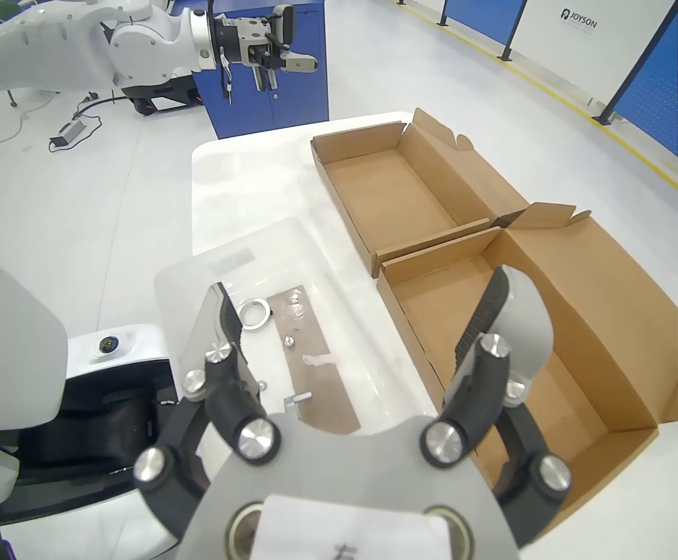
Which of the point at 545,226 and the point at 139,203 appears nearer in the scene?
the point at 545,226

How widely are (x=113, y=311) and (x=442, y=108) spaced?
8.874 feet

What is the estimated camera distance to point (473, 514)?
0.05 meters

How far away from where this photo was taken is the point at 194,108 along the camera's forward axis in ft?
6.68

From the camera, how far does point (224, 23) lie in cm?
33.9

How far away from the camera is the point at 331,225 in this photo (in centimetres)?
47.7

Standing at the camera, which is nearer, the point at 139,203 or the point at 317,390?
the point at 317,390

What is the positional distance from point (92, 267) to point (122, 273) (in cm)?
18.3

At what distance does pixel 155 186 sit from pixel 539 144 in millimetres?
2780

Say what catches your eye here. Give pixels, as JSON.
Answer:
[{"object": "ring", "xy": [256, 315]}]

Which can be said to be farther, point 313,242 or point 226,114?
point 226,114

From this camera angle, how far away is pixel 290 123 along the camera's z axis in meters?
1.36

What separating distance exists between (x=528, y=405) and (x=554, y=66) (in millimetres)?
3673

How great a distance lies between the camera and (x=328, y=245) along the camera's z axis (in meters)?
0.45

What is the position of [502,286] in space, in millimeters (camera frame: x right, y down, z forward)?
(55, 6, 92)

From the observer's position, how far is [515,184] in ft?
5.52

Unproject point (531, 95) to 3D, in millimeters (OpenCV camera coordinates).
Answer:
(1773, -1696, 2417)

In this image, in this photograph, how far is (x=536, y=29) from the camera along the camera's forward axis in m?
2.52
